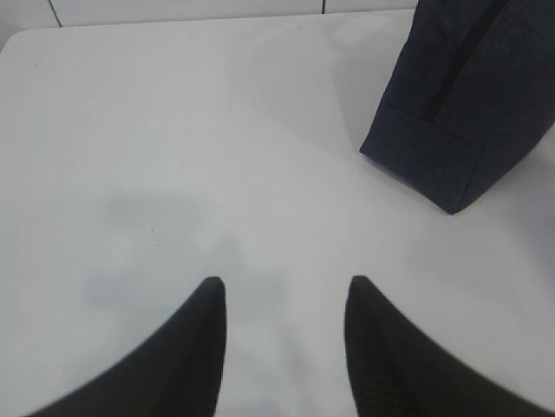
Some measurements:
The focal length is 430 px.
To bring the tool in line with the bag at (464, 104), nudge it right.
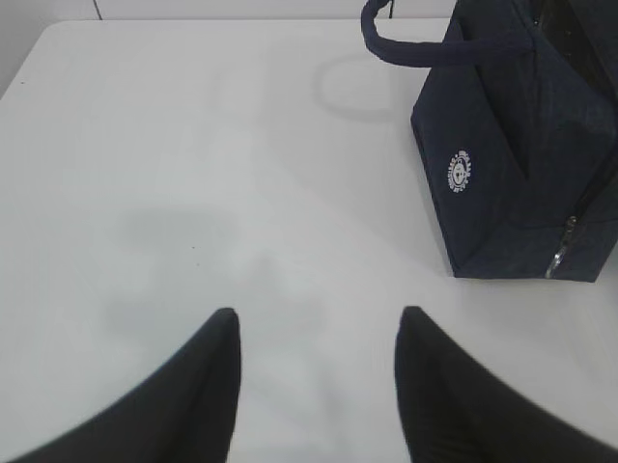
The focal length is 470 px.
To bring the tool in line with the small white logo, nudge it right.
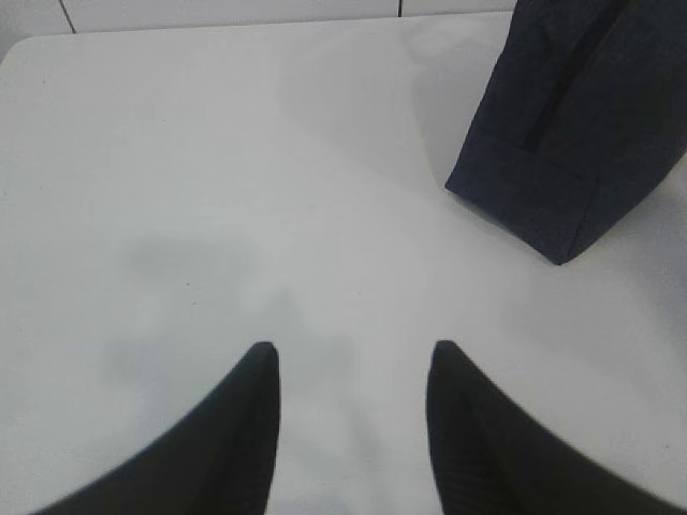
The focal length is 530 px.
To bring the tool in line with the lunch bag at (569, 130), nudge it right.
